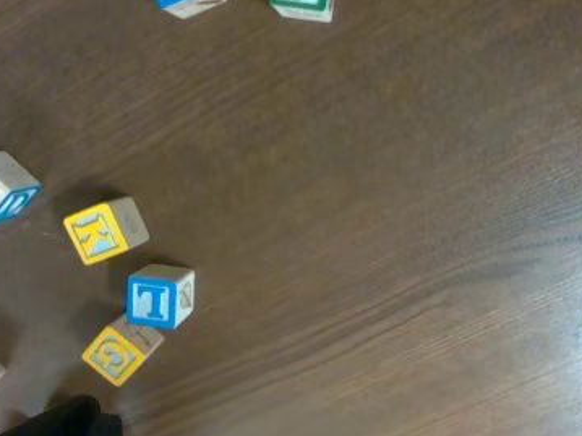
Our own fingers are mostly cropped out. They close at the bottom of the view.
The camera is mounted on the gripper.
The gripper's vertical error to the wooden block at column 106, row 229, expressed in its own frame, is 2.1 inches down.
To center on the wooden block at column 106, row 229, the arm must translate left.
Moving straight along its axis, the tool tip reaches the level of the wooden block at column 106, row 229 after 8.2 inches.
